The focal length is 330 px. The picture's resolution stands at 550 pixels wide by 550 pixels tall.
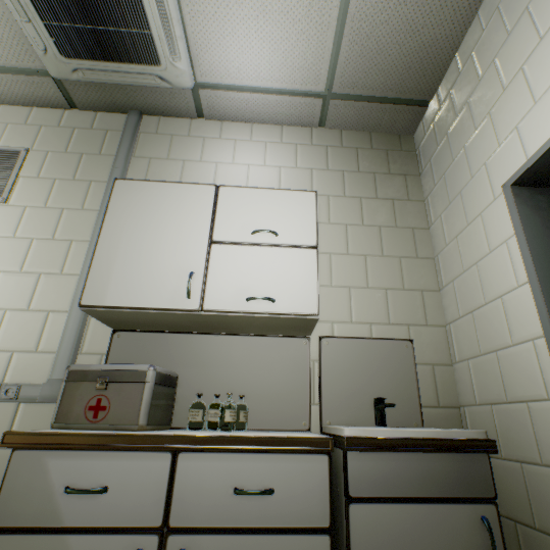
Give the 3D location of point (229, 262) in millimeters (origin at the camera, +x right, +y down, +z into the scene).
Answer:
(-242, -63, 1777)

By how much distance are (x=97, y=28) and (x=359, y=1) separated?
1606mm

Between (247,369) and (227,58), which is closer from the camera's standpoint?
(247,369)

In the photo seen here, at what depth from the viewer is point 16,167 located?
2500 millimetres

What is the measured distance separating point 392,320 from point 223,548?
1500 millimetres

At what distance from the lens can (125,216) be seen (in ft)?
6.17

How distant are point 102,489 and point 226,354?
903 millimetres

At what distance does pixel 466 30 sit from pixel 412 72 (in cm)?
37

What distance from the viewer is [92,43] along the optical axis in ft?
7.23

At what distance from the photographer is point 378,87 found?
2.41 meters

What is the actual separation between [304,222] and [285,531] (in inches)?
56.6

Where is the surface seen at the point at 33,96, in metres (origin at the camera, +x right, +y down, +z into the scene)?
(-1.87, -1.38, 2.67)

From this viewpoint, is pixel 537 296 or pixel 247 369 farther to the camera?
pixel 247 369

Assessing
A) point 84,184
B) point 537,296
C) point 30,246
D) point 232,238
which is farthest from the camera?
point 84,184

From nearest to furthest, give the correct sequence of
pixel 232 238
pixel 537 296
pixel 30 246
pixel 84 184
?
pixel 537 296, pixel 232 238, pixel 30 246, pixel 84 184

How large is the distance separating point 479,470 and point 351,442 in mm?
537

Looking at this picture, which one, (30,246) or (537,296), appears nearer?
(537,296)

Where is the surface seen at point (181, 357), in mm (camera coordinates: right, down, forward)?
(-556, 497, 1973)

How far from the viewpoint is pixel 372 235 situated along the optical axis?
2.36 metres

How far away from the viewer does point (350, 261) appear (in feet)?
7.43

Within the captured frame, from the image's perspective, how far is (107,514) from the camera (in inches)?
46.4

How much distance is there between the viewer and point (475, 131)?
6.21ft

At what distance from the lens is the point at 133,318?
5.95 ft
